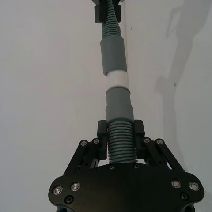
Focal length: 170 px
Operator: Looking at this photo, what's the depth of point <113, 149>? Reply in plain English.
Robot: Depth: 14.9 centimeters.
Operator: From where the camera sits, does point <131, 180> lie nearer than point <117, 129>?
Robot: Yes.
Operator: What is the distance between the camera and the cuff at <113, 55>? Reply in plain English.
Robot: Around 17.6 centimeters.
Operator: Now find how far point <113, 149> is from the cuff at <113, 55>. Reply in plain English.
Robot: Best guess: 9.4 centimeters.
Operator: i need the depth for point <190, 187>
Reply in plain English.
Robot: 10.1 centimeters or so.
Operator: Taking depth into account, what's the distance between point <131, 180> and point <117, 129>? Reply in plain English.
Robot: 5.6 centimeters or so.
